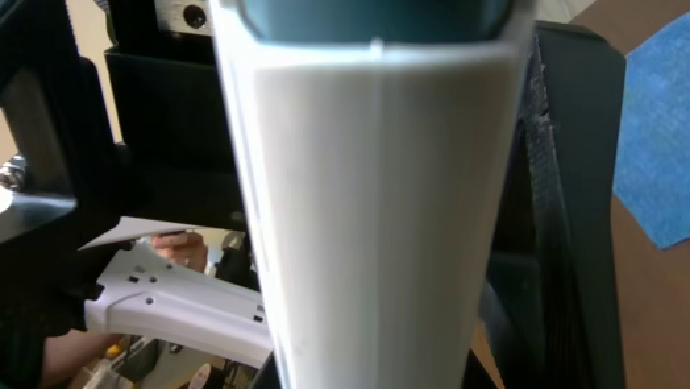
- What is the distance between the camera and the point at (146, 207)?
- 13.8 centimeters
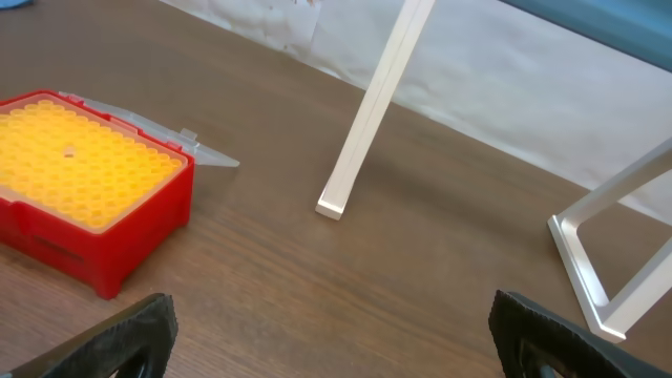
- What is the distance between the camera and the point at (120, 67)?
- 40.7 centimeters
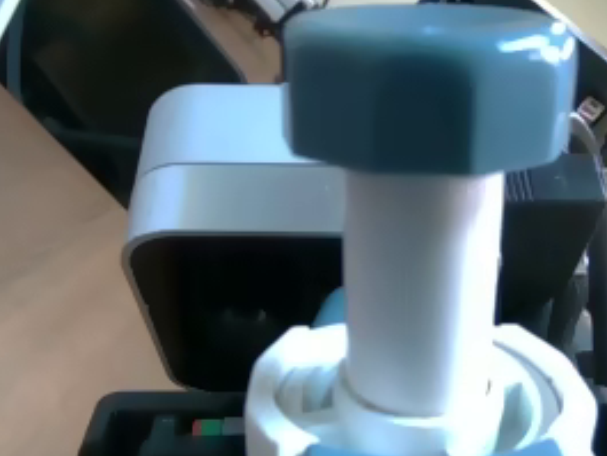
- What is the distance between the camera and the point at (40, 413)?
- 62.0 centimeters
